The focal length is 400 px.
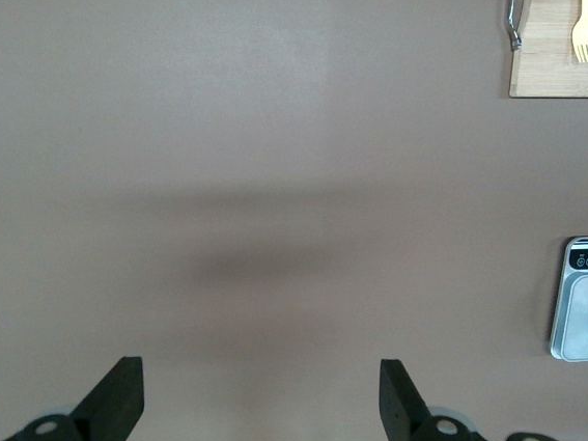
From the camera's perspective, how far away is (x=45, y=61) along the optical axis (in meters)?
0.474

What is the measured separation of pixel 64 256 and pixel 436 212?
51.7 cm

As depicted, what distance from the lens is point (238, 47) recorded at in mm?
491

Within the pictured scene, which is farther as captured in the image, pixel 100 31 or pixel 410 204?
pixel 410 204

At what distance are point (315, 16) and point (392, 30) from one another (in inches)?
3.89

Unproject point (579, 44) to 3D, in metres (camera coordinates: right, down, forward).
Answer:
(0.372, -0.230, 0.522)

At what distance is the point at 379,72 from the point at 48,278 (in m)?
0.524

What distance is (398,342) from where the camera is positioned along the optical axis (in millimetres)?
622

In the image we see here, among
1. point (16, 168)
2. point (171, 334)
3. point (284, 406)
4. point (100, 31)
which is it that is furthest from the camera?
point (284, 406)

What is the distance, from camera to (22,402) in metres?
0.590

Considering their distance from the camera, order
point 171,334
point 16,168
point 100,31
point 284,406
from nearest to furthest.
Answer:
point 100,31, point 16,168, point 171,334, point 284,406

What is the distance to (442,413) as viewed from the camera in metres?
0.656

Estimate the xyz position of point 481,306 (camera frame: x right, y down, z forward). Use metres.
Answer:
(0.288, 0.132, 0.619)

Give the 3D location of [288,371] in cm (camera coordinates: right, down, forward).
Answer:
(-0.8, 23.2, 61.8)

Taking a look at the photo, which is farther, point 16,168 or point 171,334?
point 171,334

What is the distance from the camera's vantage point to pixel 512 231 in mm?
591

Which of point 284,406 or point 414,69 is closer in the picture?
point 414,69

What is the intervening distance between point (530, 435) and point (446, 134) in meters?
0.498

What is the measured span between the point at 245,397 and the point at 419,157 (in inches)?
17.48

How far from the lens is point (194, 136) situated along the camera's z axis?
0.514 meters

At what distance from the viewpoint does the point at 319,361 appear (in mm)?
618

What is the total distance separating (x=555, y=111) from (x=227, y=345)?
567mm

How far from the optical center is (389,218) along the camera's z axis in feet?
1.862
